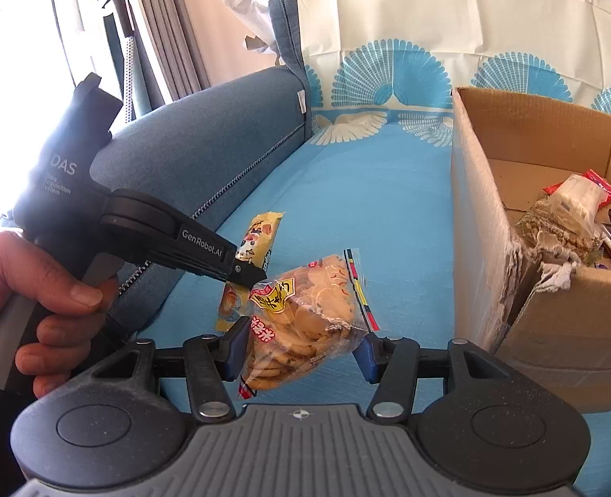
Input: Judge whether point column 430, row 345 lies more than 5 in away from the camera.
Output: Yes.
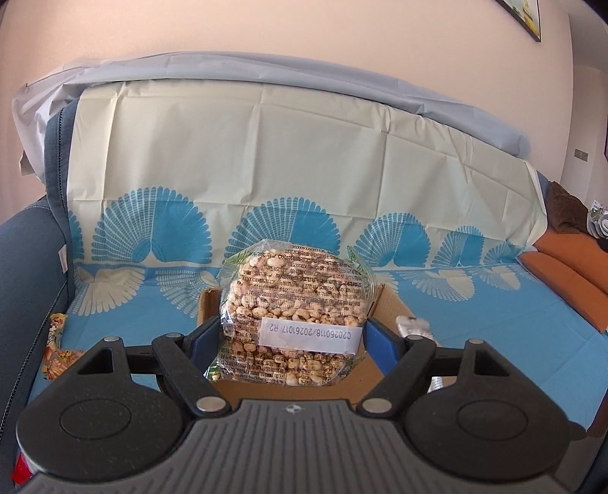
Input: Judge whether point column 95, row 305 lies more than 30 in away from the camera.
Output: No.
